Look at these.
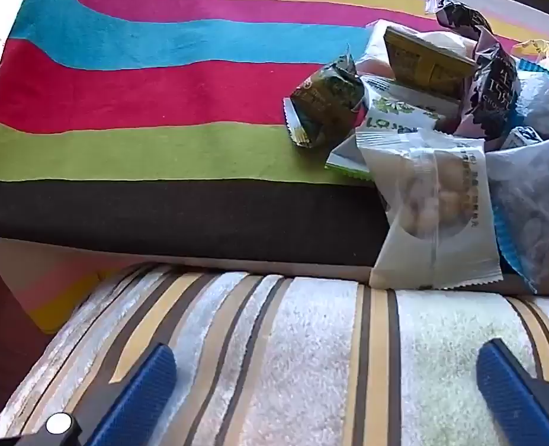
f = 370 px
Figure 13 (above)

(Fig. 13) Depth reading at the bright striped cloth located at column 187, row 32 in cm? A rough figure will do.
28

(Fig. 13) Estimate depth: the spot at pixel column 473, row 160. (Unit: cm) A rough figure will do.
14

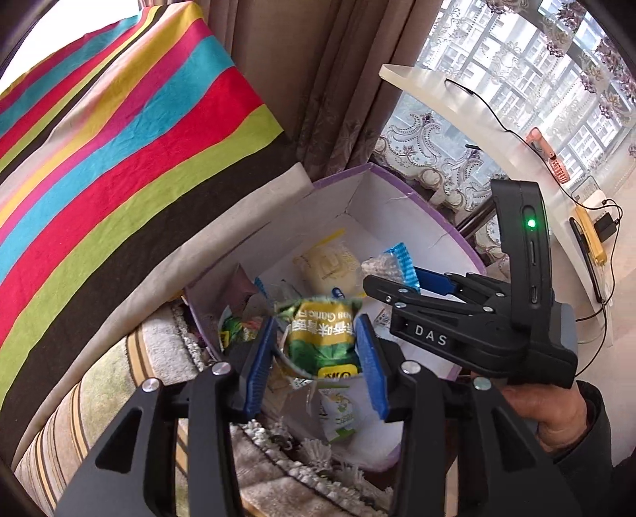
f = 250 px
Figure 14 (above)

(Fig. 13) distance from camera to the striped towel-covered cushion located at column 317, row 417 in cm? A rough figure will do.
9

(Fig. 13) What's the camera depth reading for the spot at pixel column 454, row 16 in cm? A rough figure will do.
25

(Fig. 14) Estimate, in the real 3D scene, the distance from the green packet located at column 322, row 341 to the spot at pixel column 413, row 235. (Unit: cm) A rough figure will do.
31

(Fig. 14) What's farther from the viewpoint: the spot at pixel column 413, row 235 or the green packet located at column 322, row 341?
spot at pixel column 413, row 235

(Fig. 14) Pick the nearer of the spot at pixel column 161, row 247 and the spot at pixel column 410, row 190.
spot at pixel column 161, row 247

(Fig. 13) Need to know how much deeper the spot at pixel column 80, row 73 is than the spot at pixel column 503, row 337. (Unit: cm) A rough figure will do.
15

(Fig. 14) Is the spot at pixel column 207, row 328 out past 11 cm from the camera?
yes

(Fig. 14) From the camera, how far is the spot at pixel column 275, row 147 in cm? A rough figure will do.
25

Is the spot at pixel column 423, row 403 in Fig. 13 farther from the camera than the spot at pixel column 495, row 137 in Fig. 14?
no

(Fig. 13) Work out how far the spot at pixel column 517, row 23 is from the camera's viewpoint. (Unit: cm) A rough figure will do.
31

